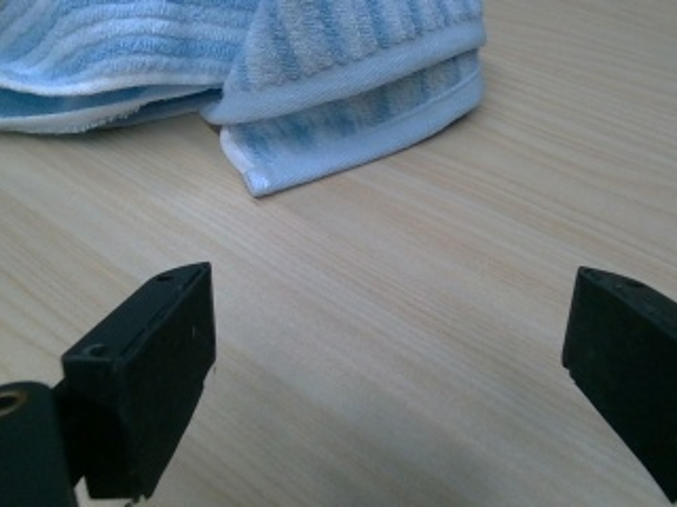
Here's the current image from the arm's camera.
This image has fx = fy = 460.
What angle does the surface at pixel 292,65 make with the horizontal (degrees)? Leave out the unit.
69
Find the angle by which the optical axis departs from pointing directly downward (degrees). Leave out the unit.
37
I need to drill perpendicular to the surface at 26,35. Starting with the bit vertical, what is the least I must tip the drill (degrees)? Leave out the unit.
56
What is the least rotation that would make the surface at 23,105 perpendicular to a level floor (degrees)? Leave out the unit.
61
